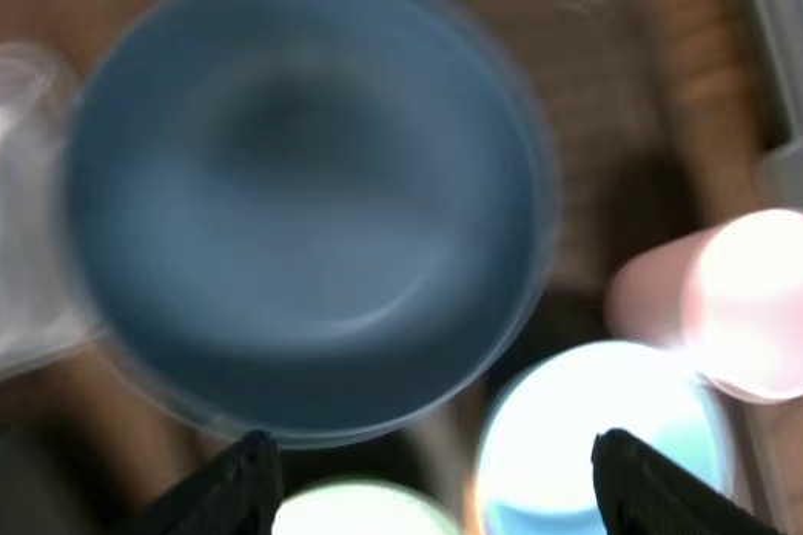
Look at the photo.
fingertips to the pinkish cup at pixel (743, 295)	19.8 centimetres
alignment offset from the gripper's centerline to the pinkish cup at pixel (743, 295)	right 14.3 centimetres / down 3.5 centimetres
